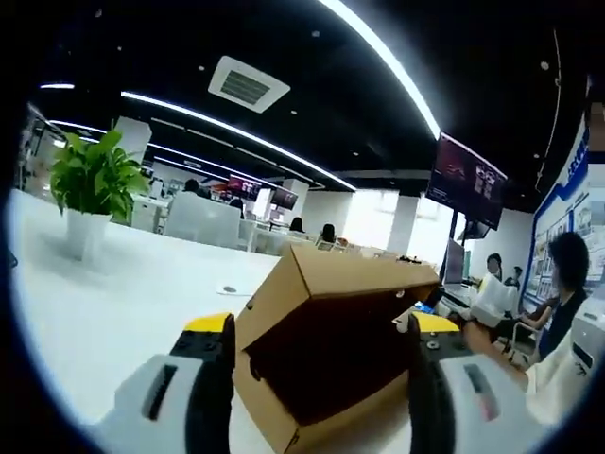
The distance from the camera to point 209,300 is 1.4 ft.
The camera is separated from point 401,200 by 16.3 ft.
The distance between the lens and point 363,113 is 8.3 ft.
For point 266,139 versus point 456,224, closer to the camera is point 456,224.
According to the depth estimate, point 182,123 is 11.2 ft from the camera.
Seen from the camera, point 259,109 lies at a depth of 8.1 ft.
